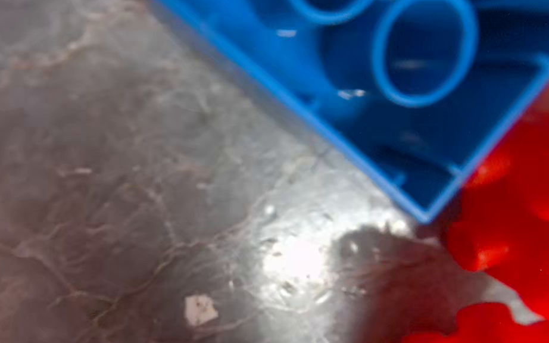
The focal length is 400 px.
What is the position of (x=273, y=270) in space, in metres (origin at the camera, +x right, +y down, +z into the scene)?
(-0.001, 0.020, 0.085)

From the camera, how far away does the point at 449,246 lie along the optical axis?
0.092 m

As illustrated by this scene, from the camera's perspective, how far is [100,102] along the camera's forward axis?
6.8 cm

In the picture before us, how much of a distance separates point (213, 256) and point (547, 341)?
5.9 cm

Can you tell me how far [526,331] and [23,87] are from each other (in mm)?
94

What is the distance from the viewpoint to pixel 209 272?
0.081 meters

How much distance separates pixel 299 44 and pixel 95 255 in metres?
0.052

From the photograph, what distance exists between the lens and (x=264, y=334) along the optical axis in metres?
0.087

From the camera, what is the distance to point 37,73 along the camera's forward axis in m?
0.064

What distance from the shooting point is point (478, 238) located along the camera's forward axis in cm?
8.2

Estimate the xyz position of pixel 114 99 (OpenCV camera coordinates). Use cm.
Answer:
(-2.8, -1.2, 6.9)

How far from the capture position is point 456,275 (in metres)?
0.098

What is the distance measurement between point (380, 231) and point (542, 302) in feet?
0.093

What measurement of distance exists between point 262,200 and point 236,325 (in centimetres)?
2.7

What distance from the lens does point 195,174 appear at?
76mm

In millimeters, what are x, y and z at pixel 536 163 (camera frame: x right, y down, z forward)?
(37, 0, 69)

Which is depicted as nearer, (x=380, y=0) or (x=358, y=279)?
(x=380, y=0)

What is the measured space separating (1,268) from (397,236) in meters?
0.081

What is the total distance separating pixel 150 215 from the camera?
75 millimetres

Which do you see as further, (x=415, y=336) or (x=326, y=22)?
(x=415, y=336)

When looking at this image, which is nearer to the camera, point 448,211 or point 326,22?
point 326,22
